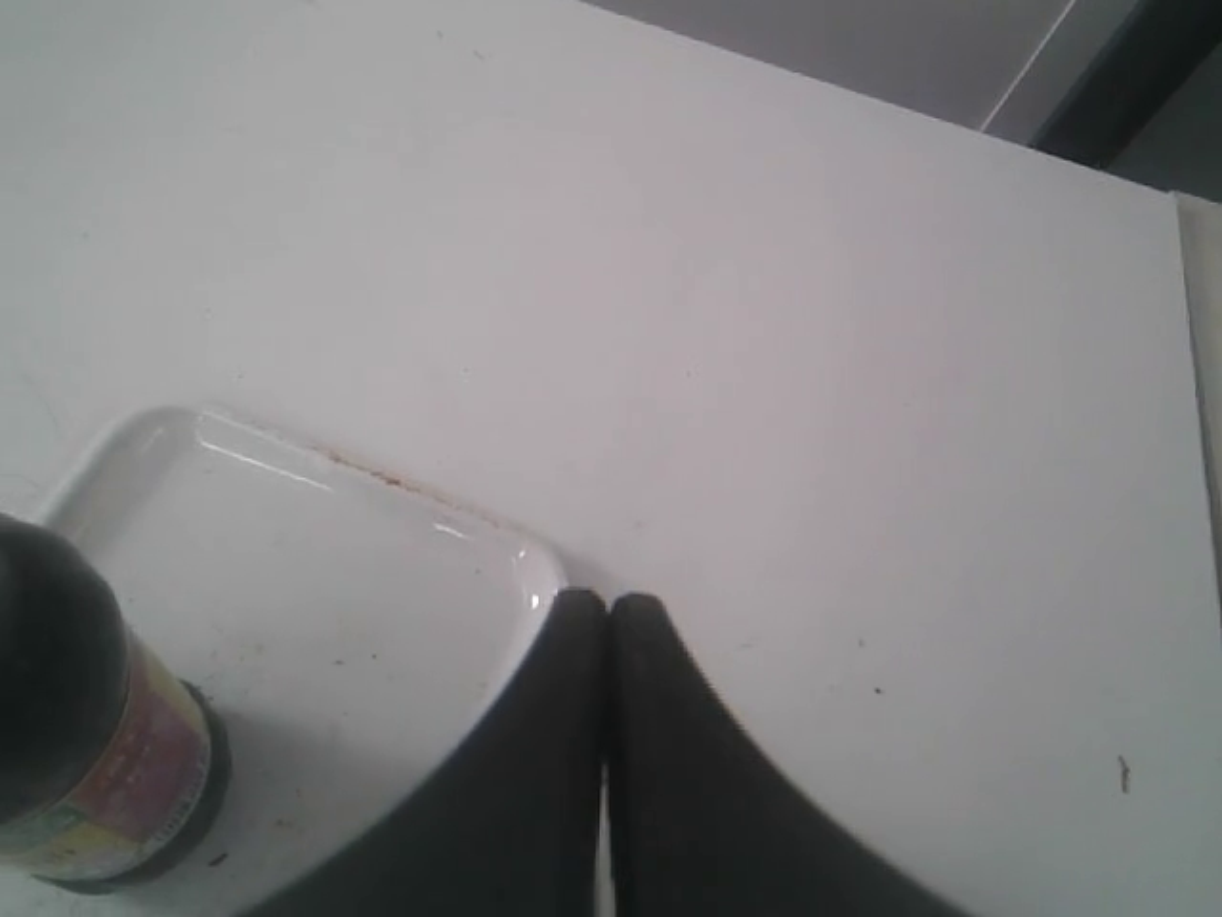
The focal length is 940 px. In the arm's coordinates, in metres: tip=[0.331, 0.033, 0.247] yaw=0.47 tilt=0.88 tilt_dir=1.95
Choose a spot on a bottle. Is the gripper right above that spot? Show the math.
Bottle: at (86, 717)
Going straight down, the gripper lands at: (509, 851)
Gap right in the image ~ -0.094 m
Gap up in the image ~ 0.011 m
Image right, in the arm's axes = (cos(yaw), sin(yaw)) = (cos(0.47), sin(0.47)) = (0.892, 0.453)
Image up, in the arm's axes = (-sin(yaw), cos(yaw)) = (-0.453, 0.892)
Move = gap right * image right + gap up * image up = -0.094 * (0.892, 0.453) + 0.011 * (-0.453, 0.892) = (-0.089, -0.033) m
Goal = tip + move = (0.331, 0.033) + (-0.089, -0.033) = (0.242, 0.000) m
Distance to move = sqrt((-0.089)**2 + (-0.033)**2) = 0.095 m
Lined up (within 0.02 m)? 0.095 >= 0.02, so no
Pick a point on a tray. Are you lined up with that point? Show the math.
Tray: at (365, 595)
Going straight down, the gripper lands at: (509, 851)
Gap right in the image ~ -0.061 m
Gap up in the image ~ 0.088 m
Image right, in the arm's axes = (cos(yaw), sin(yaw)) = (cos(0.47), sin(0.47)) = (0.892, 0.453)
Image up, in the arm's axes = (-sin(yaw), cos(yaw)) = (-0.453, 0.892)
Move = gap right * image right + gap up * image up = -0.061 * (0.892, 0.453) + 0.088 * (-0.453, 0.892) = (-0.094, 0.051) m
Goal = tip + move = (0.331, 0.033) + (-0.094, 0.051) = (0.237, 0.084) m
Distance to move = sqrt((-0.094)**2 + 0.051**2) = 0.107 m
Lined up (within 0.02 m)? 0.107 >= 0.02, so no
